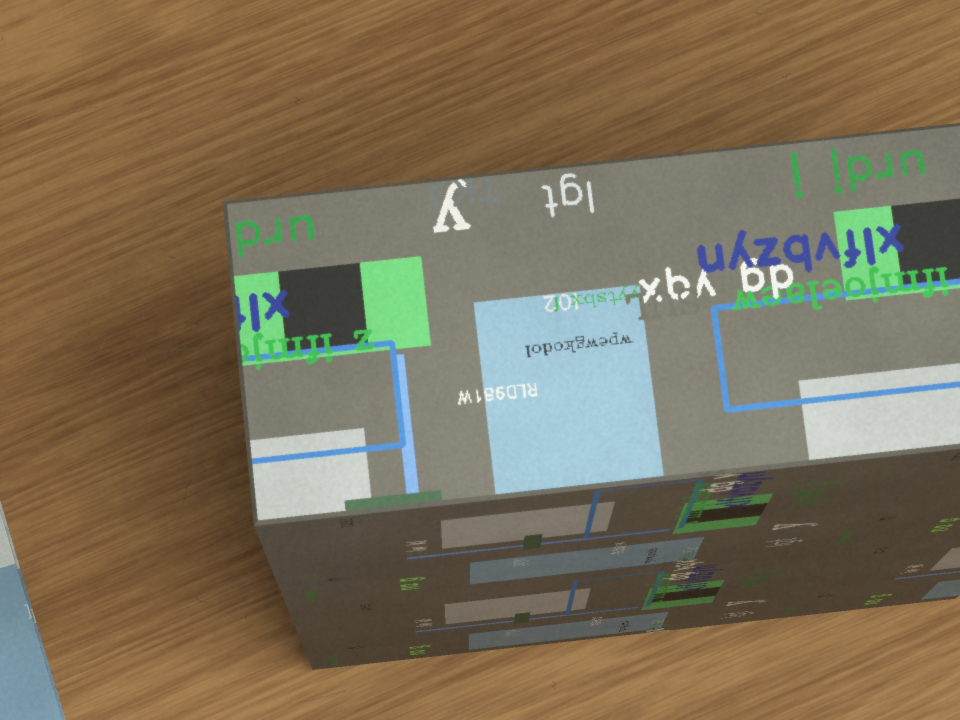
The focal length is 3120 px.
* **depth to the box near column 605, row 394 (meters):** 0.543
* **pixel column 588, row 525 z-depth (meters):** 0.579
* **pixel column 917, row 143-pixel column 428, row 649 closer to camera:** pixel column 917, row 143
* **depth reading for pixel column 591, row 431 (meters):** 0.542
* **line length pixel column 917, row 143 to the box near column 605, row 394 (meters):** 0.072
* **pixel column 784, row 222 depth value (meters):** 0.550
